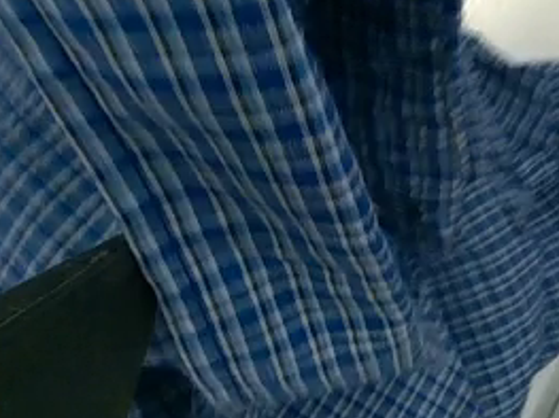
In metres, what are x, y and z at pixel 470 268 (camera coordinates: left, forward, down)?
(-0.074, 0.318, 0.023)

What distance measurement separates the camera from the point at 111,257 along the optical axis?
140 millimetres

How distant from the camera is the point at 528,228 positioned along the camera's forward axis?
0.330 meters

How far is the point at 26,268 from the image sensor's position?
0.710 feet

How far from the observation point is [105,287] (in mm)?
137

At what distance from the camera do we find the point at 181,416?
0.290m

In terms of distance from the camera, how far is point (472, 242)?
31.9 cm

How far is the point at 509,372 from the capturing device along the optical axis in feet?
1.041

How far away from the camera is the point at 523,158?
336 millimetres

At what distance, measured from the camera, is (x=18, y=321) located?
110 mm
